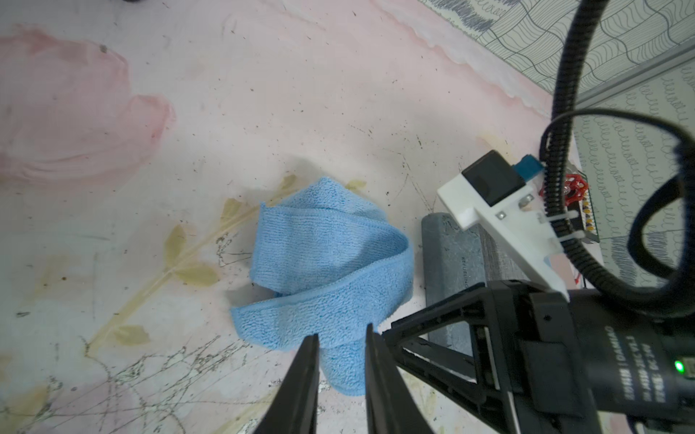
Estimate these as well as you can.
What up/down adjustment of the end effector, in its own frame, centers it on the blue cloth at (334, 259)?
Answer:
0.9 inches down.
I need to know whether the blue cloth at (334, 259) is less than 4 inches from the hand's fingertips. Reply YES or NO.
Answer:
YES.
